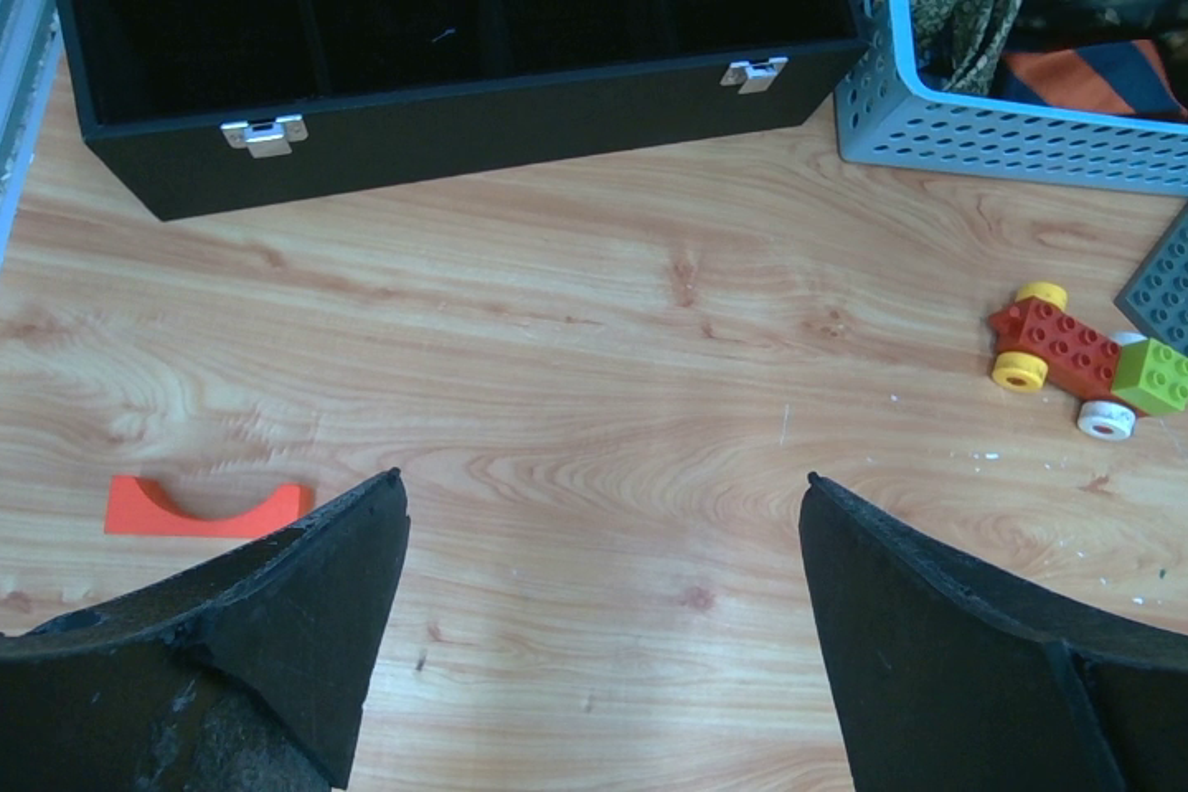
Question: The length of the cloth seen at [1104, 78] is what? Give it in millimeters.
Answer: 81 mm

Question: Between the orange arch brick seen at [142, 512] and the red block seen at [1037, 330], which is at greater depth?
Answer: The red block

